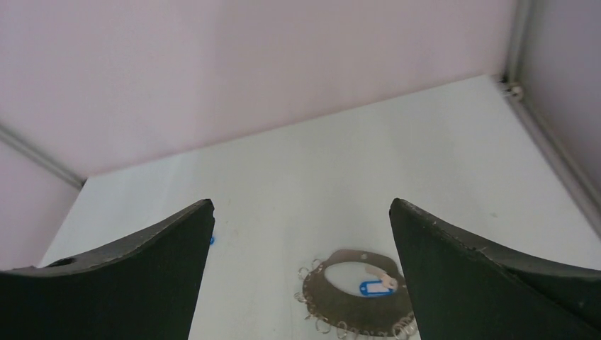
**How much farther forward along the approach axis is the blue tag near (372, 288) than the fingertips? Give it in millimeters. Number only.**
70

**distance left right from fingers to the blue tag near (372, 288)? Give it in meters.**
0.104 right

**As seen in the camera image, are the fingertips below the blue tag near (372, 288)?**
no

